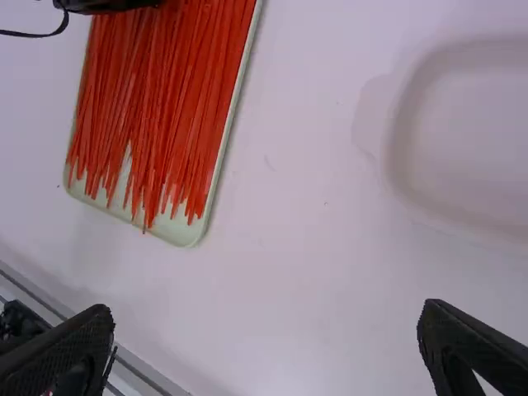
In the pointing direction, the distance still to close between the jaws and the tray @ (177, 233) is 0.260 m.
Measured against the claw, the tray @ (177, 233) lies left.
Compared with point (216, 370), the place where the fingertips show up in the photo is higher.
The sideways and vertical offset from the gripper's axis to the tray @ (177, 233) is 0.106 m left and 0.130 m down.
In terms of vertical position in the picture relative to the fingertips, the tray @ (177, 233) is further up.
